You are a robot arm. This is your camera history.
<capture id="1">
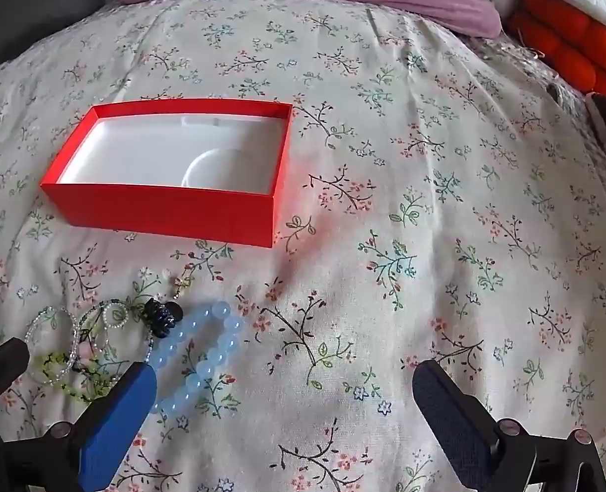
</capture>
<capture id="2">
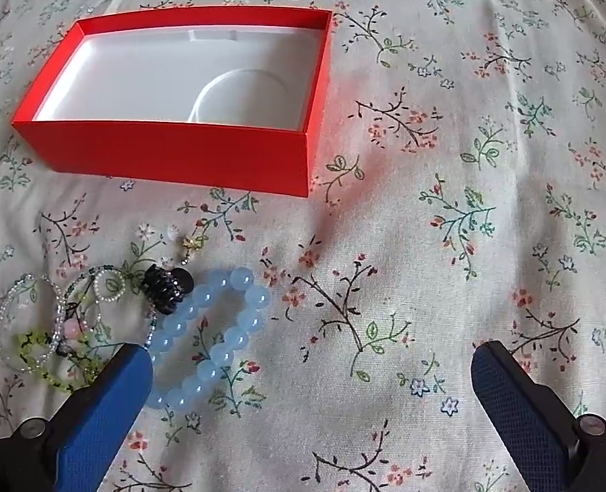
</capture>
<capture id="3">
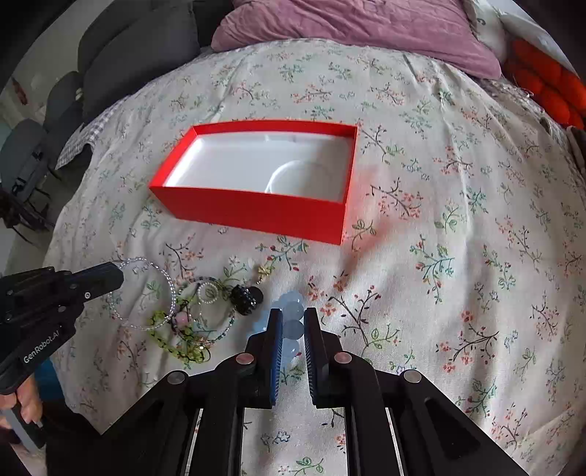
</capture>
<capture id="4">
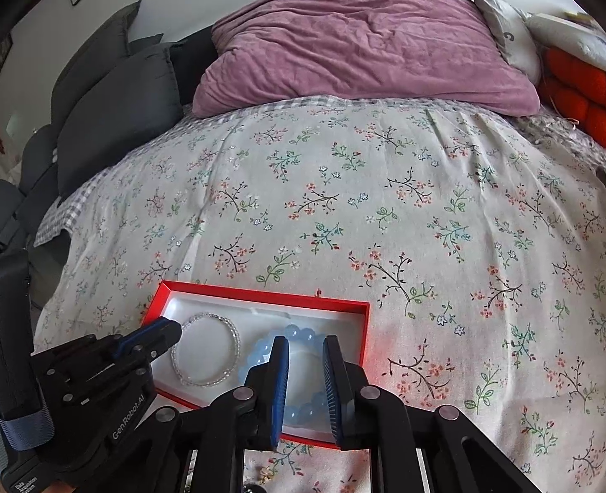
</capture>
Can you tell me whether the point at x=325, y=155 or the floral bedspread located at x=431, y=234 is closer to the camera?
The floral bedspread located at x=431, y=234 is closer to the camera.
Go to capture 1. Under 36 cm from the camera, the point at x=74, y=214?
Yes.
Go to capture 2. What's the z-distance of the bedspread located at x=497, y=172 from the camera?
It's roughly 20.2 cm from the lens.
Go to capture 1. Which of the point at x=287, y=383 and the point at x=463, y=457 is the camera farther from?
My answer is the point at x=287, y=383.
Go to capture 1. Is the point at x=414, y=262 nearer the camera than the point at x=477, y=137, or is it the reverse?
The point at x=414, y=262.
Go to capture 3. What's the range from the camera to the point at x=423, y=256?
About 16.7 cm.
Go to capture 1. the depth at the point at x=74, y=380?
Around 15.2 cm.
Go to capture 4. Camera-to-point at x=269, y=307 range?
Its depth is about 18.5 cm.
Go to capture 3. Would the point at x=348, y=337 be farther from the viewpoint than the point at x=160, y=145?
No.
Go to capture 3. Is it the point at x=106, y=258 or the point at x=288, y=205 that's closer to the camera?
the point at x=288, y=205
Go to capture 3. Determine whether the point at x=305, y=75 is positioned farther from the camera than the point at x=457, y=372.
Yes.
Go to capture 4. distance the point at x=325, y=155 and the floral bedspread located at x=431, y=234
It's about 16.3 cm.
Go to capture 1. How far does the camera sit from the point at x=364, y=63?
I'd say 32.7 cm.
